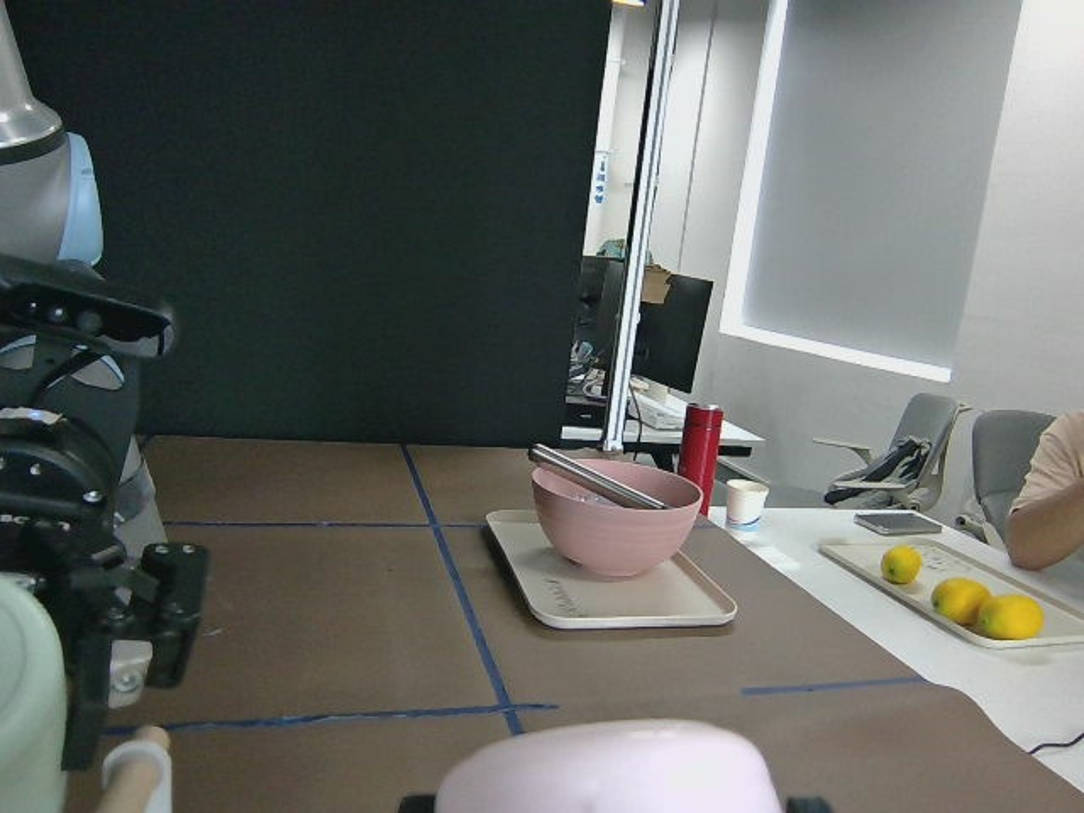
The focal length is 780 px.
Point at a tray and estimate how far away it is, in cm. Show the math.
Position in the image: (566, 597)
Opposite edges: (505, 558), (726, 621)
Span in pixels = √((726 − 505)² + (621 − 558)²) = 230 px
Physical span ≈ 25.2 cm
Depth = focal length × physical span / span in pixels = 780 × 25.2 / 230 = 85.5 cm
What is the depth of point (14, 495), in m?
0.280
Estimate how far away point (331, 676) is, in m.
0.623
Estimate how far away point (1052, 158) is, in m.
2.684
